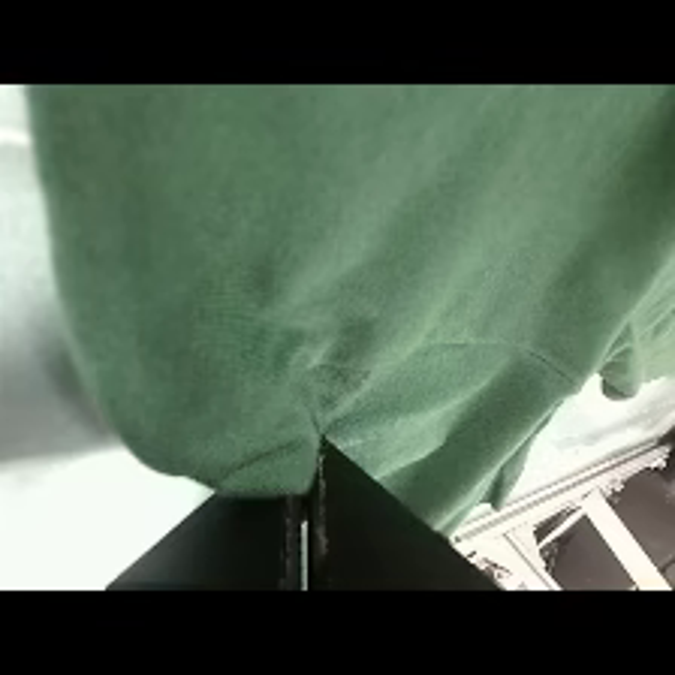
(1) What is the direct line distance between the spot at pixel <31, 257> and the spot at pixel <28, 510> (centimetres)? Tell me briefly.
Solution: 6.3 cm
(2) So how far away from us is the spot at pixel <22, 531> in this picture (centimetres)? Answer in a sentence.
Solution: The spot at pixel <22, 531> sits about 13.8 cm away.
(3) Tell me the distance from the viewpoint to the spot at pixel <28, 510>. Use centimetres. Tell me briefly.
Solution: 13.3 cm, roughly.
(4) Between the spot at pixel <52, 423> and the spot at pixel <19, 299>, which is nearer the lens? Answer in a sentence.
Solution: It looks like the spot at pixel <19, 299> is nearer.
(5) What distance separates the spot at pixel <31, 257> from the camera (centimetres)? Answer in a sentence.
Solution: I'd estimate 9.0 cm.
